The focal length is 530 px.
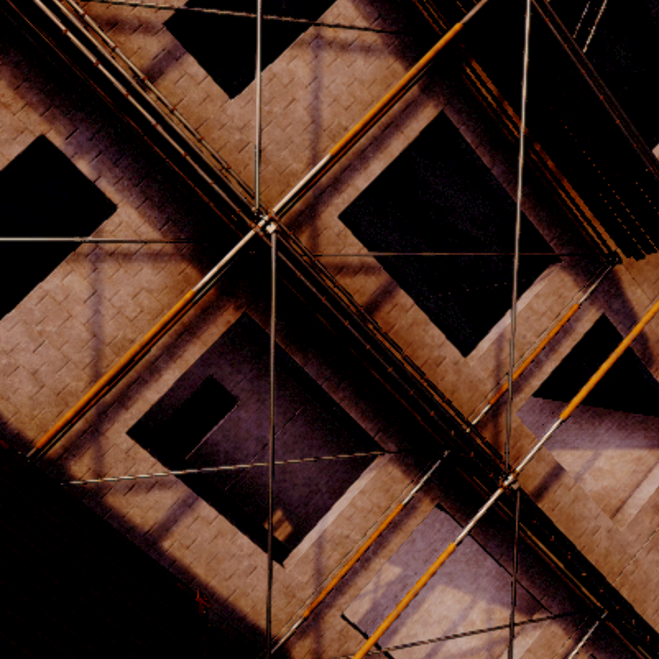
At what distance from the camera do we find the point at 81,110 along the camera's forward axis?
21.5 ft

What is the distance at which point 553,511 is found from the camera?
8218 mm

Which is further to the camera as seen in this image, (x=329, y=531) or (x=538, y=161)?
(x=538, y=161)

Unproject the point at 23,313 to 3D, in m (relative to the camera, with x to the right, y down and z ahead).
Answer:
(-3.68, -0.17, 6.29)

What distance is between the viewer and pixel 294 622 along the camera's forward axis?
278 inches

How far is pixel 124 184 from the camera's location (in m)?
6.64

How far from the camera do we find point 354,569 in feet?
24.0

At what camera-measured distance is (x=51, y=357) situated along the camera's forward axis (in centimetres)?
635

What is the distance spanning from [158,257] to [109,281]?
68 cm

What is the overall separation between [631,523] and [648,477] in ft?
3.05

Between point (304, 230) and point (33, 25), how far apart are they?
378cm

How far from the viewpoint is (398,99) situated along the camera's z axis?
7.36 metres

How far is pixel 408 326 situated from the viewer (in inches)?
300

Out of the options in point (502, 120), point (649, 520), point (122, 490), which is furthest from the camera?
point (649, 520)

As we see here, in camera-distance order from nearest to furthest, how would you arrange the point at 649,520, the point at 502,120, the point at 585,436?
the point at 502,120
the point at 649,520
the point at 585,436

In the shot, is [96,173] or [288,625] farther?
[288,625]

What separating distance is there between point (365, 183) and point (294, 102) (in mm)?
1378

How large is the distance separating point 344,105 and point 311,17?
9.47ft

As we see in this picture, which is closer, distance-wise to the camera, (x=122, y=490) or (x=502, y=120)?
(x=122, y=490)

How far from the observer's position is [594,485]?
33.8 ft

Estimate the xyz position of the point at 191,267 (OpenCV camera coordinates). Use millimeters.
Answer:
(-1779, -768, 6829)

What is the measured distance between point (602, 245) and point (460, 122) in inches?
117

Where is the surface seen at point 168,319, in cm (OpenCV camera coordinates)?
(-155, -7, 505)
